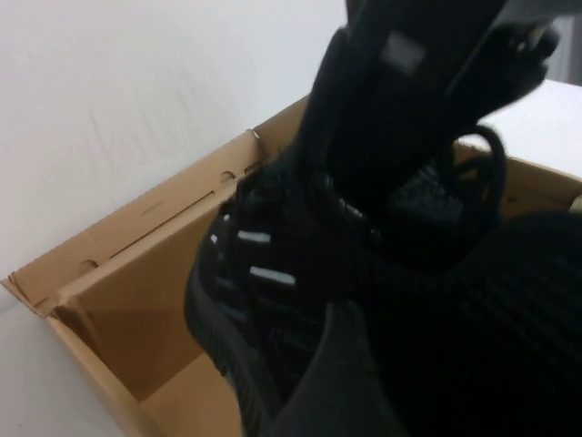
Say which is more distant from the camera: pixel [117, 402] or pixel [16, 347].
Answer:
Pixel [16, 347].
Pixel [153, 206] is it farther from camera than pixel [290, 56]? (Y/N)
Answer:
N.
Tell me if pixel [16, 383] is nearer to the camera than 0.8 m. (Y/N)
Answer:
Y.
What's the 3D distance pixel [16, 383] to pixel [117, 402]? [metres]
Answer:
Around 0.259 m.
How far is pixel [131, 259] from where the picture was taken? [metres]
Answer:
Around 0.402 m.
